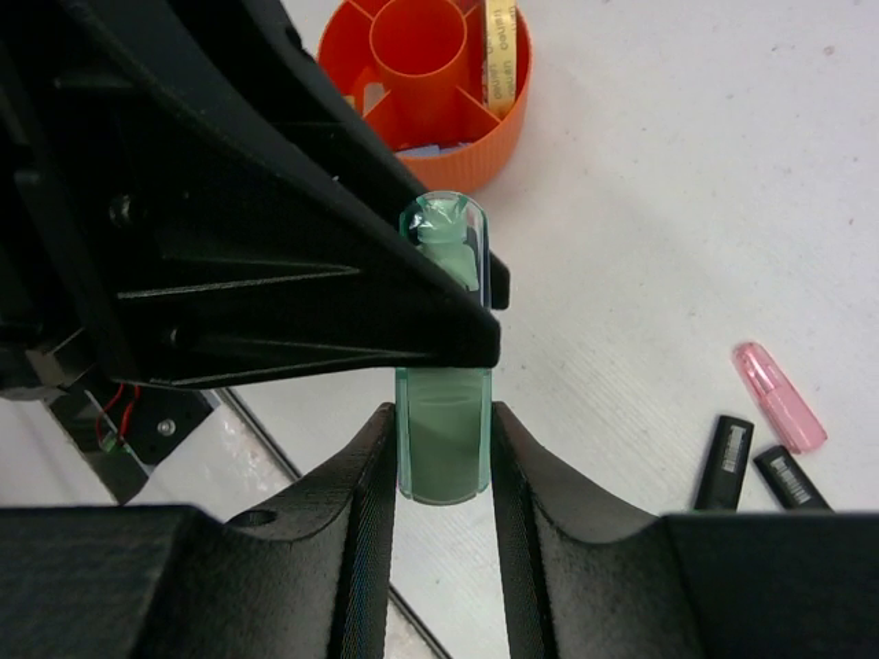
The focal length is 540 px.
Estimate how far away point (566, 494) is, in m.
0.083
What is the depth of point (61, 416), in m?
0.459
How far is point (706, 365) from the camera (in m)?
0.403
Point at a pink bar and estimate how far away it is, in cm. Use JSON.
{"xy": [801, 431], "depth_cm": 37.7}
